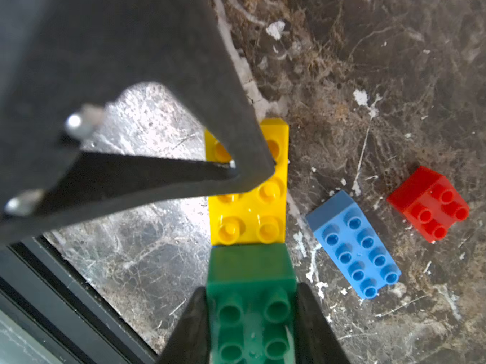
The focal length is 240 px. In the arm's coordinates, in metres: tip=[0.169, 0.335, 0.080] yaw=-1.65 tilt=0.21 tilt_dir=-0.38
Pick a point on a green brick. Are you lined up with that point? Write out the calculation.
Green brick: at (251, 312)
Going straight down, the gripper lands at: (253, 299)
Gap right in the picture ≈ -0.001 m
Gap up in the picture ≈ 0.004 m
Picture right, in the arm's axes = (cos(yaw), sin(yaw)) = (cos(-1.65), sin(-1.65)) = (-0.079, -0.997)
Picture up, in the arm's axes = (-sin(yaw), cos(yaw)) = (0.997, -0.079)
Move = gap right · picture right + gap up · picture up = -0.001 · (-0.079, -0.997) + 0.004 · (0.997, -0.079) = (0.004, 0.001) m
Target = tip + move = (0.169, 0.335) + (0.004, 0.001) = (0.173, 0.336) m
Distance to move = √(0.004² + 0.001²) = 0.004 m
Lined up (within 0.02 m)? 0.004 < 0.02, so yes
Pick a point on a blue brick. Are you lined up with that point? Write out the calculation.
Blue brick: at (352, 245)
Going straight down, the gripper lands at: (253, 299)
Gap right in the picture ≈ 0.066 m
Gap up in the picture ≈ -0.013 m (measured parallel to the ground, though from here the point appears above the landing spot)
Picture right, in the arm's axes = (cos(yaw), sin(yaw)) = (cos(-1.65), sin(-1.65)) = (-0.079, -0.997)
Picture up, in the arm's axes = (-sin(yaw), cos(yaw)) = (0.997, -0.079)
Move = gap right · picture right + gap up · picture up = 0.066 · (-0.079, -0.997) + (-0.013) · (0.997, -0.079) = (-0.018, -0.065) m
Target = tip + move = (0.169, 0.335) + (-0.018, -0.065) = (0.151, 0.270) m
Distance to move = √((-0.018)² + (-0.065)²) = 0.067 m
Lined up (within 0.02 m)? 0.067 ≥ 0.02, so no
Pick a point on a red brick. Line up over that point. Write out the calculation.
Red brick: at (429, 204)
Going straight down, the gripper lands at: (253, 299)
Gap right in the picture ≈ 0.112 m
Gap up in the picture ≈ 0.012 m
Picture right, in the arm's axes = (cos(yaw), sin(yaw)) = (cos(-1.65), sin(-1.65)) = (-0.079, -0.997)
Picture up, in the arm's axes = (-sin(yaw), cos(yaw)) = (0.997, -0.079)
Move = gap right · picture right + gap up · picture up = 0.112 · (-0.079, -0.997) + 0.012 · (0.997, -0.079) = (0.003, -0.113) m
Target = tip + move = (0.169, 0.335) + (0.003, -0.113) = (0.172, 0.222) m
Distance to move = √(0.003² + (-0.113)²) = 0.113 m
Lined up to begin with (within 0.02 m)? 0.113 ≥ 0.02, so no
